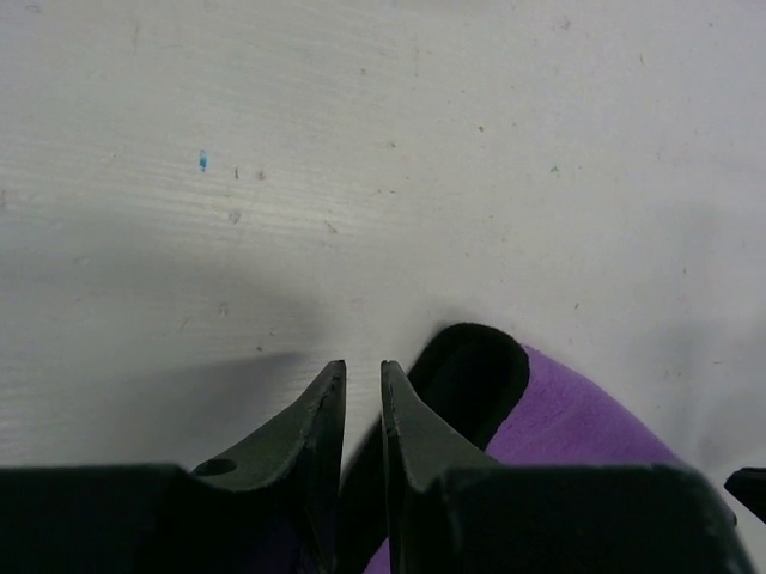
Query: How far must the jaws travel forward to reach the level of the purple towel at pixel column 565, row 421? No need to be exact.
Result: Approx. 0.03 m.
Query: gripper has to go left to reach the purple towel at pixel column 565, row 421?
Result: No
